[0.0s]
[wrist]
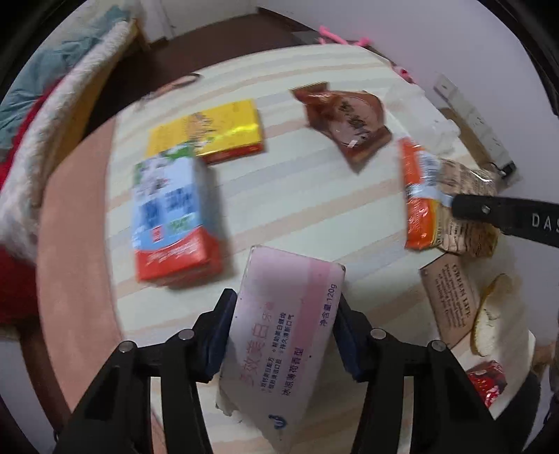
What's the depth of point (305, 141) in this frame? About 16.8 centimetres.
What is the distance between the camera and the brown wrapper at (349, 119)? 13.9 centimetres or so.
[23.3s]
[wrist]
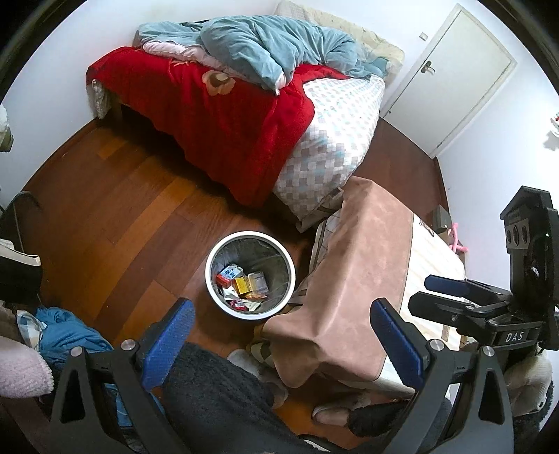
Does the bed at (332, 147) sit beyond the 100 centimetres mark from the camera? no
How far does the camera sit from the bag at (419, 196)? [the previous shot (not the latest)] About 13.6 centimetres from the camera.
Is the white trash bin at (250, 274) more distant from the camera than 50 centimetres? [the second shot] yes
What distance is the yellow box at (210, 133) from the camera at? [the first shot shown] That's 16.0 centimetres.
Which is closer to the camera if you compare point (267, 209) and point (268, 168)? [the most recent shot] Point (268, 168) is closer.
